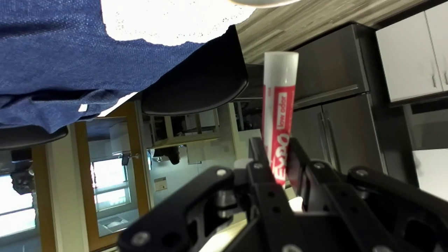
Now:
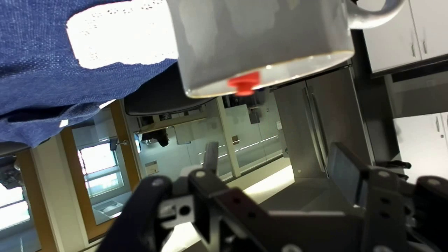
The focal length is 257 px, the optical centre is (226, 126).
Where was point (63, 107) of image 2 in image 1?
[84, 91]
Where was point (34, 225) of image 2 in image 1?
[39, 234]
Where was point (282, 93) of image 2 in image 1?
[296, 117]
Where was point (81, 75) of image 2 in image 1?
[105, 50]
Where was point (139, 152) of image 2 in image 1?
[150, 169]
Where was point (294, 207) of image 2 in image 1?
hidden
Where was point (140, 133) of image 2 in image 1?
[152, 149]
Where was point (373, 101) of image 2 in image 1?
[392, 131]
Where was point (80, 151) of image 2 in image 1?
[93, 164]
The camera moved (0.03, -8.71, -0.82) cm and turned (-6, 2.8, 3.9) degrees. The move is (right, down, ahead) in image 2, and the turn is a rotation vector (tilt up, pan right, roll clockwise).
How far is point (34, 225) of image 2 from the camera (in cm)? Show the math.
In image 1: (39, 234)
Lens distortion: small
Corrected for the turn = (39, 234) rotated by (6, -2.8, -3.9) degrees = (34, 219)
Shift in y = 219 - 225 = -6 px, too small to triangulate
Depth by eye: about 361.3 cm
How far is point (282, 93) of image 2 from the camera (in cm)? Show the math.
In image 1: (296, 117)
Lens distortion: small
Corrected for the turn = (296, 117) rotated by (6, -2.8, -3.9) degrees = (282, 86)
Shift in y = 86 - 93 = -7 px, too small to triangulate
Depth by eye: about 385.6 cm
